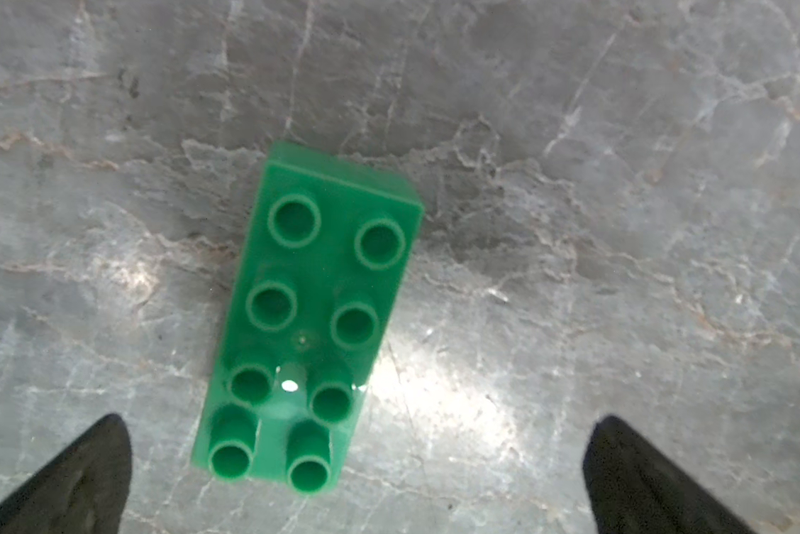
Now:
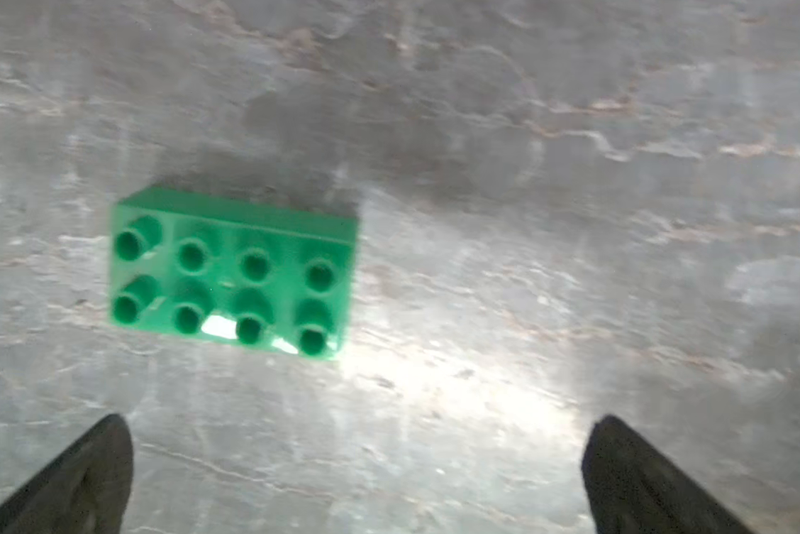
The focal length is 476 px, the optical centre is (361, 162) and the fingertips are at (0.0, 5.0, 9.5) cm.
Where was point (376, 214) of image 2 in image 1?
[597, 177]
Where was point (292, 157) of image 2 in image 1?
[520, 90]
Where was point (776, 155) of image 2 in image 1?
out of view
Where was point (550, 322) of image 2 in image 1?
[738, 323]
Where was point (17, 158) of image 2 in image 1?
[142, 17]
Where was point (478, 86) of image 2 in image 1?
[746, 46]
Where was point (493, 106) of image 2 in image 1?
[756, 74]
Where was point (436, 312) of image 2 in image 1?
[629, 299]
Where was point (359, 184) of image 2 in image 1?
[588, 138]
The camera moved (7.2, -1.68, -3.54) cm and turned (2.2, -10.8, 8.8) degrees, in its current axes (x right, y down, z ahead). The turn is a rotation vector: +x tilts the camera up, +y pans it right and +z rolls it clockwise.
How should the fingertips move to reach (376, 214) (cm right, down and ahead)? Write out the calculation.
Match in image 1: (597, 177)
Lens distortion: small
Without the rotation = (597, 177) rotated by (-2.2, 10.8, -8.8) degrees = (723, 150)
Parallax in x = 723 − 376 = 347 px
Pixels from centre = 723 − 361 = 362 px
Depth = (focal length × move right − pixels from centre × move ahead) / parallax = (476 × 7.2 − 362 × (-3.54)) / 347 = (3427.2 − (-1281.48)) / 347 = 4708.68 / 347 = 13.6 cm
Right of the camera = (x − centre x) × depth / focal length = (376 − 361) × 13.6 / 476 = 0.4 cm
Down from the camera = (y − centre y) × depth / focal length = (214 − 162) × 13.6 / 476 = 1.5 cm
From the fingertips = (right, down, depth) − fingertips = (0.4, 1.5, 13.6) − (0.0, 5.0, 9.5) = (0.4, -3.5, 4.1) cm
Between the fingers? no
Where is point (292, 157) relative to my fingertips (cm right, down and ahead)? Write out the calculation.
Match in image 1: (520, 90)
Lens distortion: small
Without the rotation = (520, 90) rotated by (-2.2, 10.8, -8.8) degrees = (613, 71)
Parallax in x = 613 − 292 = 321 px
Pixels from centre = 613 − 361 = 252 px
Depth = (focal length × move right − pixels from centre × move ahead) / parallax = (476 × 7.2 − 252 × (-3.54)) / 321 = (3427.2 − (-892.08)) / 321 = 4319.28 / 321 = 13.5 cm
Right of the camera = (x − centre x) × depth / focal length = (292 − 361) × 13.5 / 476 = -2.0 cm
Down from the camera = (y − centre y) × depth / focal length = (157 − 162) × 13.5 / 476 = -0.1 cm
From the fingertips = (right, down, depth) − fingertips = (-2.0, -0.1, 13.5) − (0.0, 5.0, 9.5) = (-2.0, -5.1, 4.0) cm
Between the fingers? no
